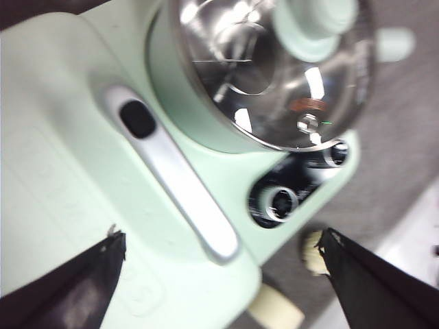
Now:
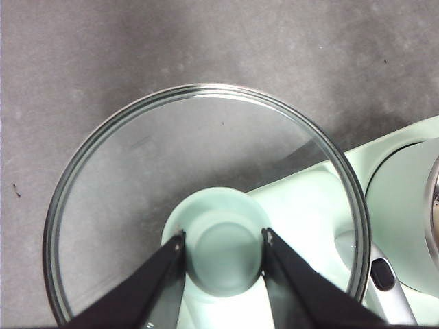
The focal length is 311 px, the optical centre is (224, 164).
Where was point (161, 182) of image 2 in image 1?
out of view
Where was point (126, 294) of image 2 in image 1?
on the gripper
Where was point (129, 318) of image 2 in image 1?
on the gripper
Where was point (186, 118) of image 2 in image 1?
out of view
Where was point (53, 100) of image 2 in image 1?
out of view
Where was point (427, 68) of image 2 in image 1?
out of view
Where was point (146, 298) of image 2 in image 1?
on the gripper
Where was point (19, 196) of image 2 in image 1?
out of view
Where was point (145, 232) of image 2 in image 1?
out of view
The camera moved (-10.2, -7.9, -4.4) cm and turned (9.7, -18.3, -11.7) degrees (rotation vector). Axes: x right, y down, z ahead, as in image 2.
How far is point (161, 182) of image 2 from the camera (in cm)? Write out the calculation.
In image 1: out of view, so can't triangulate
Estimated depth ≈ 35.2 cm
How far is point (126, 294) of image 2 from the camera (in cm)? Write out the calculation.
In image 1: it moves with the camera, so can't triangulate
Estimated depth ≈ 7.9 cm
